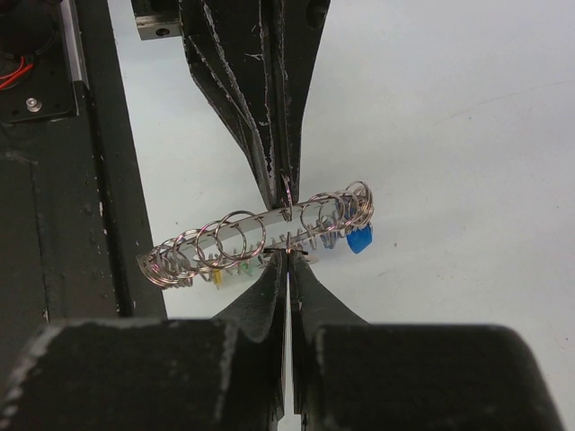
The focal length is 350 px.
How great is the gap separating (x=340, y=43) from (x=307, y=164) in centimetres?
17.5

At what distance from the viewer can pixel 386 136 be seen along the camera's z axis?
0.423 meters

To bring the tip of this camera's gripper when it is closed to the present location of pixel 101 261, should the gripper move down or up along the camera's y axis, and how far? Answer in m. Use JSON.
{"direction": "down", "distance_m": 0.026}

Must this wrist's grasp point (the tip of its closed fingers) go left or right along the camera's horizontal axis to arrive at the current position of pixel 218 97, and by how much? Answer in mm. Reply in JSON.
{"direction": "left", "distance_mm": 34}

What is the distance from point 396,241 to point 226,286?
192 millimetres

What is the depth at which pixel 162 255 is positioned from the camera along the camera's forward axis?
17.5cm

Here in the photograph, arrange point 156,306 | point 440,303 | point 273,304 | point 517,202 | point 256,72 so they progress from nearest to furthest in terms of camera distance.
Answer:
point 273,304, point 256,72, point 156,306, point 440,303, point 517,202

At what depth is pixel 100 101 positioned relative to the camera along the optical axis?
0.391 meters

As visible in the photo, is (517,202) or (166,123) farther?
(517,202)

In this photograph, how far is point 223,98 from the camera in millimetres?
169

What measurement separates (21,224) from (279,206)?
31.5 cm

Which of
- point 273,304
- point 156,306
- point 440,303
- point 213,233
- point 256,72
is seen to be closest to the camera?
point 273,304

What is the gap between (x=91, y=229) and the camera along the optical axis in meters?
0.349

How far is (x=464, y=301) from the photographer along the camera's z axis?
0.386 meters

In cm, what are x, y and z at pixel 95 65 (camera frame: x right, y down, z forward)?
(-22.6, -17.6, 40.0)

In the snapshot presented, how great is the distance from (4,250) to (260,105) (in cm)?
33.8

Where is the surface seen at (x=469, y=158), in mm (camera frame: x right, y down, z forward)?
(219, -73, 430)

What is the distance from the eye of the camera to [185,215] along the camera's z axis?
0.368 meters

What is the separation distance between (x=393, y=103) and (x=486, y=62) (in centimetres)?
15.7

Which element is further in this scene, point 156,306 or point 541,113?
point 541,113

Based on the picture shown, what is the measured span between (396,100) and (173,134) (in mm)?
272

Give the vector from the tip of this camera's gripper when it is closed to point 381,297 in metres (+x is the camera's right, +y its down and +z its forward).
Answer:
(0.097, 0.069, 0.226)

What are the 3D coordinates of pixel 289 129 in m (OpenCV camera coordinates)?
(-0.001, -0.035, 0.142)

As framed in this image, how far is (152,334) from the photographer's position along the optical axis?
34 millimetres

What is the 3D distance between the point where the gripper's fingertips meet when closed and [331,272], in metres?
0.234

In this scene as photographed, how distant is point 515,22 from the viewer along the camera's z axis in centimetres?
49.2
